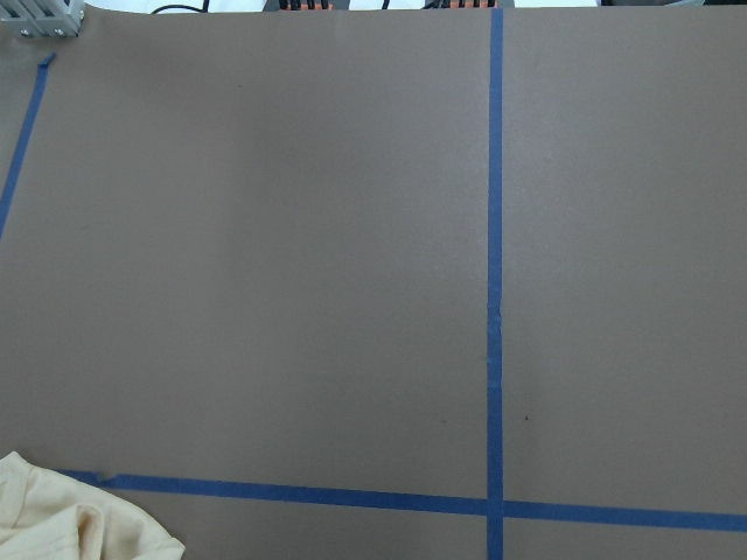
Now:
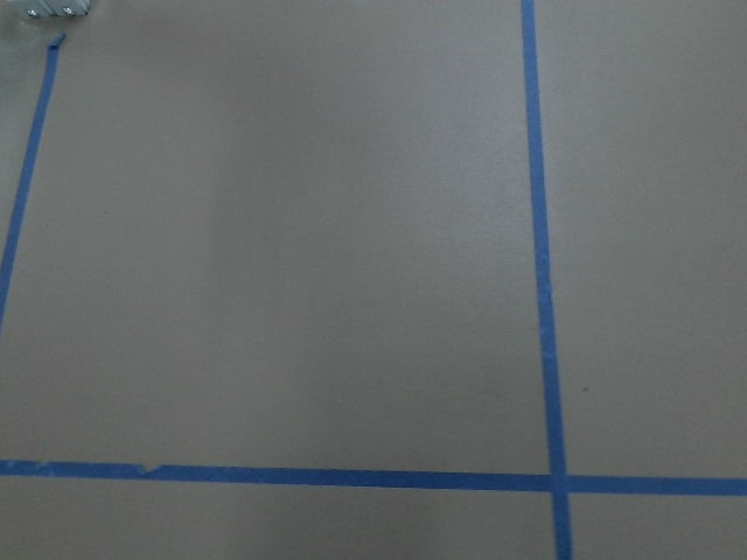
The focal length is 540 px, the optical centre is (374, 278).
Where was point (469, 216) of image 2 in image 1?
[428, 247]
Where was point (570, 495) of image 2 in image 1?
[504, 519]
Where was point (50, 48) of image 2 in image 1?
[40, 66]
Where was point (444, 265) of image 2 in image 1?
[400, 293]
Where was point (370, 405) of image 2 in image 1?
[322, 425]
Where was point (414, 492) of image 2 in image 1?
[358, 511]
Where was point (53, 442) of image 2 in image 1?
[18, 447]
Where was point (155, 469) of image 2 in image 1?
[114, 477]
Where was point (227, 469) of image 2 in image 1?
[182, 480]
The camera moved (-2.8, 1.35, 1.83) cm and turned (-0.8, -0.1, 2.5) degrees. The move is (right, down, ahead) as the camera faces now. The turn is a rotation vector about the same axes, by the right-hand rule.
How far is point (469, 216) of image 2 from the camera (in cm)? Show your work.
Same point in image 1: (428, 247)
Lens distortion: small
Without the rotation = (428, 247) rotated by (0.8, 0.1, -2.5) degrees = (427, 237)
Disparity in x = 427 - 469 = -42 px
Pixels from centre = 427 - 374 = 53 px
Depth = (focal length * move right - pixels from centre * move ahead) / disparity = (540 * (-2.8) - 53 * 1.83) / (-42) = (-1512 - 96.99) / (-42) = -1608.99 / (-42) = 38.3 cm
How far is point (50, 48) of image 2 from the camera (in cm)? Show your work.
Same point in image 1: (40, 66)
Lens distortion: small
Without the rotation = (40, 66) rotated by (0.8, 0.1, -2.5) degrees = (30, 72)
Disparity in y = 72 - 48 = 24 px
Pixels from centre = 72 - 278 = -206 px
Depth = (focal length * move down - pixels from centre * move ahead) / disparity = (540 * 1.35 - (-206) * 1.83) / 24 = (729 - (-376.98)) / 24 = 1105.98 / 24 = 46.1 cm
